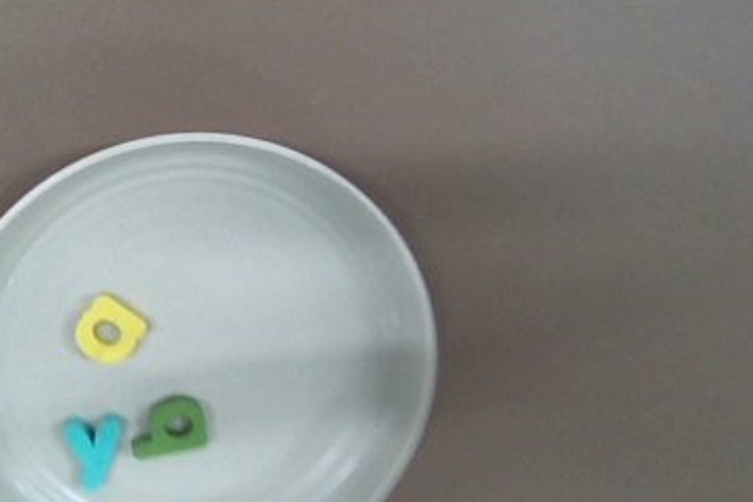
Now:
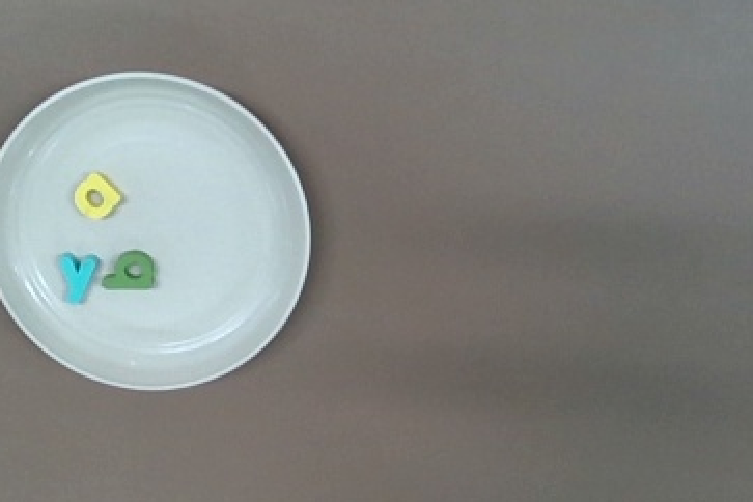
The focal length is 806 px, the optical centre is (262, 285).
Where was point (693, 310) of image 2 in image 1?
out of view
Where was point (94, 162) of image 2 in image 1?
[98, 279]
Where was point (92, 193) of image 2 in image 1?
[101, 326]
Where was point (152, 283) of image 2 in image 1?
[205, 436]
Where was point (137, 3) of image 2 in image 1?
[134, 29]
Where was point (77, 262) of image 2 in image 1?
[91, 429]
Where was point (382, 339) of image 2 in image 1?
[522, 446]
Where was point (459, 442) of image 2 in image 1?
out of view
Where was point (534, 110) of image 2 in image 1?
[691, 111]
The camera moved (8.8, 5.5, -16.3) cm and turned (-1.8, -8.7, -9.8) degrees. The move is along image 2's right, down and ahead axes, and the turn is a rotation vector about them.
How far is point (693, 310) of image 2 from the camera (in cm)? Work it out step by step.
Match in image 1: out of view, so can't triangulate
Depth ≈ 51.3 cm
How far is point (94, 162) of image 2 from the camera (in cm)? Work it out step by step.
Match in image 1: (98, 279)
Lens distortion: small
Without the rotation = (98, 279) rotated by (1.8, 8.7, 9.8) degrees = (227, 237)
Shift in x = 227 - 94 = 133 px
Pixels from centre = 227 - 262 = -35 px
Depth = (focal length * move right - pixels from centre * move ahead) / shift = (806 * 8.8 - (-35) * (-16.3)) / 133 = (7092.8 - 570.5) / 133 = 6522.3 / 133 = 49.0 cm
